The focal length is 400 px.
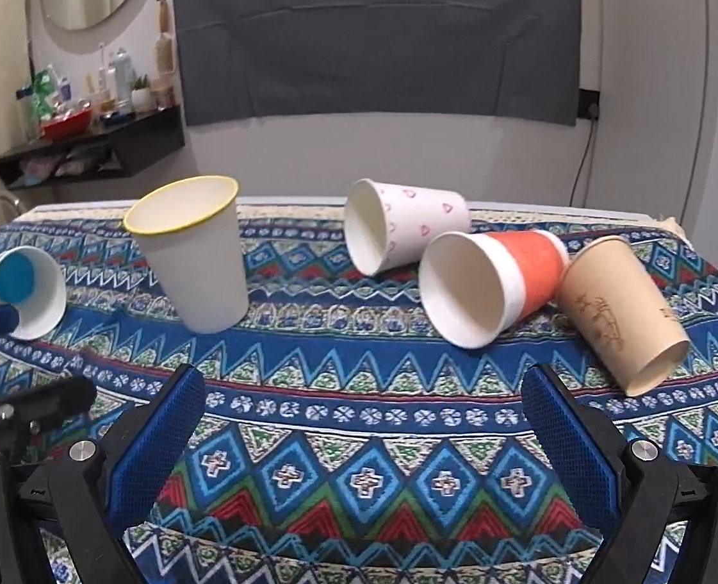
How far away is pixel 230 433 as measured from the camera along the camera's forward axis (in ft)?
0.627

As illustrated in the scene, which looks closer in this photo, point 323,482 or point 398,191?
point 323,482

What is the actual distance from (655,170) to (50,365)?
1.032 meters

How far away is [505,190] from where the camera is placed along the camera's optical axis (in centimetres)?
106.3

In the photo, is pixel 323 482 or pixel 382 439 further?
pixel 382 439

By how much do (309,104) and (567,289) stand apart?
941mm

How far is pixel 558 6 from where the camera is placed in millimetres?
743

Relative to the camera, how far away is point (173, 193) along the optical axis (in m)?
0.238

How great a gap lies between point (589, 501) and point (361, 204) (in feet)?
0.929

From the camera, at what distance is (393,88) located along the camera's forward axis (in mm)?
929

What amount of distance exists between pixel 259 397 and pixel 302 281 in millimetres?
121

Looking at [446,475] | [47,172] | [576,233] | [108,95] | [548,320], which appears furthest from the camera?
[108,95]

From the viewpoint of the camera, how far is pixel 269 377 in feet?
0.740

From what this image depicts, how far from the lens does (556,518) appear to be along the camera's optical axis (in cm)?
14.2

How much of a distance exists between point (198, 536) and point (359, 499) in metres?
0.075

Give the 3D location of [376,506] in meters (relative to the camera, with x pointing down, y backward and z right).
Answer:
(0.096, -0.158, 0.008)

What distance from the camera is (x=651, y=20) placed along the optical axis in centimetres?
53.2

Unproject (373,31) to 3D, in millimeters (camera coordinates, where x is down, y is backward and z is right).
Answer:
(-660, -850, 39)

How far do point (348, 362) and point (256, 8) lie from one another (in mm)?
1032

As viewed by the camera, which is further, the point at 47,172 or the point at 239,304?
the point at 47,172

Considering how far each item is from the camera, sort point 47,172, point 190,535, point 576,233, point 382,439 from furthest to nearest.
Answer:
1. point 47,172
2. point 576,233
3. point 382,439
4. point 190,535

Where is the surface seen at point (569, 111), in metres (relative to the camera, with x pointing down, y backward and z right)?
(-0.490, -0.901, 0.591)

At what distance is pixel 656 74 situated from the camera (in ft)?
1.901
